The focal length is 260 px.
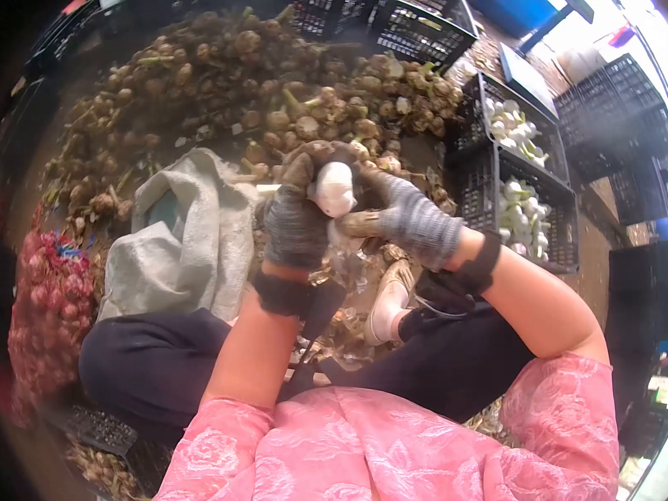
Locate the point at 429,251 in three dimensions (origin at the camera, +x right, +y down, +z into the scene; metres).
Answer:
(0.086, 0.001, 0.224)

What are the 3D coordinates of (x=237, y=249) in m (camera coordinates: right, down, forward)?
(-0.199, -0.004, 0.503)

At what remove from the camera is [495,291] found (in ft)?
0.683

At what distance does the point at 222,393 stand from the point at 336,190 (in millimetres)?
248

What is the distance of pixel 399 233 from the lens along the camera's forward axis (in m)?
0.220

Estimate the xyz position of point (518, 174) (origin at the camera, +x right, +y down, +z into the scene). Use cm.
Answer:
(53.8, -23.6, 59.7)

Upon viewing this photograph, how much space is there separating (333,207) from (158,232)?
0.462 metres

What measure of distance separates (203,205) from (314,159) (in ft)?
1.185

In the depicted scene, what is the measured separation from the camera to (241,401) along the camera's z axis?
0.236 metres

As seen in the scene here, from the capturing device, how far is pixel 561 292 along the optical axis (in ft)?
0.587

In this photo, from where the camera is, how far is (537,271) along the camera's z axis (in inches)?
7.41

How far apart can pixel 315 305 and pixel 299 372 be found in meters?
0.204

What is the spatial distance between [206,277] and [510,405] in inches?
22.53

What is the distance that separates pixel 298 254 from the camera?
0.252 m

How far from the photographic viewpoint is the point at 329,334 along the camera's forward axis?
23.35 inches

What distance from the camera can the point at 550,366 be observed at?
0.180 m

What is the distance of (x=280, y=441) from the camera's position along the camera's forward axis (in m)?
0.194
